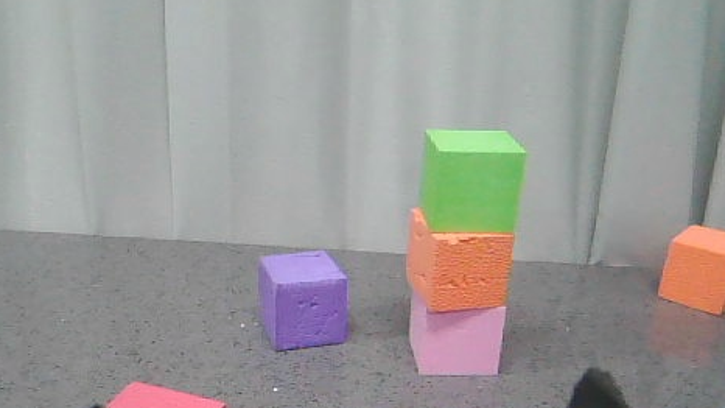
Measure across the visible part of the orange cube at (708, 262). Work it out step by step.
Real size ≈ 8.0 cm
Edge pixels: (697, 309), (717, 229)
Size in the image = √((717 − 697)² + (309 − 229)²) = 82 px
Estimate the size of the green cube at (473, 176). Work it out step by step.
Real size ≈ 7.5 cm
Edge pixels: (472, 230), (474, 131)
Size in the image = √((474 − 472)² + (230 − 131)²) = 99 px
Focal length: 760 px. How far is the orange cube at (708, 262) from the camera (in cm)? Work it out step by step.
Depth = focal length × real size ÷ size in the image = 760 × 8.0 ÷ 82 = 74.1 cm
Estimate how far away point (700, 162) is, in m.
0.765
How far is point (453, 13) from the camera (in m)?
0.723
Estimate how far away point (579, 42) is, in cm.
73.0
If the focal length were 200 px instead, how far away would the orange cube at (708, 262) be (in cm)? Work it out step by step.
Depth = focal length × real size ÷ size in the image = 200 × 8.0 ÷ 82 = 19.5 cm
